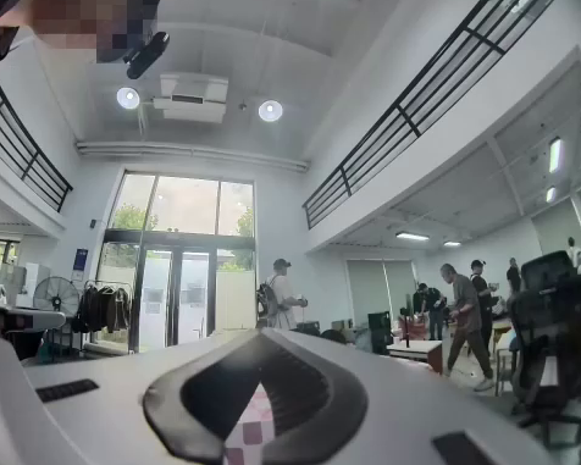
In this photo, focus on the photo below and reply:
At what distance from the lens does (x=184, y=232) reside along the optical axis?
3.683 m

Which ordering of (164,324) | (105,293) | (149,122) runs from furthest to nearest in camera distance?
(149,122) > (164,324) > (105,293)

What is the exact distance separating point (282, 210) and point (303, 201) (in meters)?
0.708

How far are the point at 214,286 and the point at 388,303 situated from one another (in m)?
4.944

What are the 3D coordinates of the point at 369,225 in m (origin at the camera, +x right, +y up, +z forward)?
(1.641, 0.158, 3.779)

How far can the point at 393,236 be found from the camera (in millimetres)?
4592

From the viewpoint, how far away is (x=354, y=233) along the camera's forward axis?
4.260 m

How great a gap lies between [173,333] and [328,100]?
235.50 inches

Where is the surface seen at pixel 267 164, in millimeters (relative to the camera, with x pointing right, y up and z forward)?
(-563, 1816, 4693)

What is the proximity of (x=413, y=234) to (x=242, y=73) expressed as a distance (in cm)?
506.0

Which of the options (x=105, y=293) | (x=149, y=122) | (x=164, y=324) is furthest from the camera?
(x=149, y=122)

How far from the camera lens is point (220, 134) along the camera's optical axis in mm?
4571

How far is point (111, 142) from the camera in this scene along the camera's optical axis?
114.93 inches

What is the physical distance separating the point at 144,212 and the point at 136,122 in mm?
2674

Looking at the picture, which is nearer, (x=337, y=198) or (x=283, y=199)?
(x=337, y=198)

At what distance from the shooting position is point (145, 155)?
11.728 feet

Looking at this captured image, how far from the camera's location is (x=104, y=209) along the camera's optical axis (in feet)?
9.288

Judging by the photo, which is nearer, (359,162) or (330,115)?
(359,162)

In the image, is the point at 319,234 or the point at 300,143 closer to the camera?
the point at 319,234

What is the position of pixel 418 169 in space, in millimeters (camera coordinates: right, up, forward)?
(1577, 773, 2037)

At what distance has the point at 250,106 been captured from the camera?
13.467 feet

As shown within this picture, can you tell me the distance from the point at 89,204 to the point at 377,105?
6.203m

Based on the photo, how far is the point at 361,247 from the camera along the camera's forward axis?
5.315 meters
